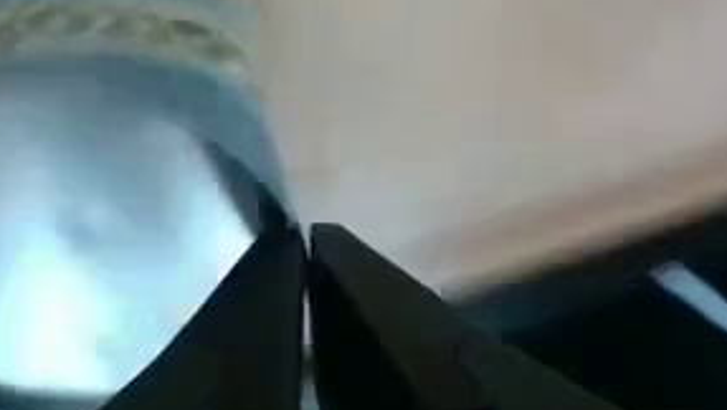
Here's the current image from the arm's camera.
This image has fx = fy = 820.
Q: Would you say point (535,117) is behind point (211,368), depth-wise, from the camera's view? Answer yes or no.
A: Yes
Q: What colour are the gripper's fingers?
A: Black or very dark grey
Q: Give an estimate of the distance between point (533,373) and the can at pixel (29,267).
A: 7.8 centimetres
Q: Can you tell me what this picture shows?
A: It is a blurry close-up of dark gripper fingers beside a shiny, silvery rounded object, with a pale pinkish-beige surface behind them.
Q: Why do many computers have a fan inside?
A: A fan moves air through the computer to keep its parts from overheating.
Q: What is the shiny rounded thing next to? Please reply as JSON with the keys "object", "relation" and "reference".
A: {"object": "shiny rounded thing", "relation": "next to", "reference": "gripper fingers"}
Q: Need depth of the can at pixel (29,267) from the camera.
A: 11.8 centimetres
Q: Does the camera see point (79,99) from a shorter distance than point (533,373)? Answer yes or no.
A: No
